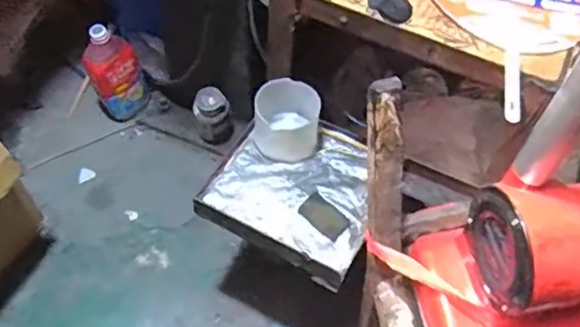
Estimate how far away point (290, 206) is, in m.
0.804
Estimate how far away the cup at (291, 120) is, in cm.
82.5
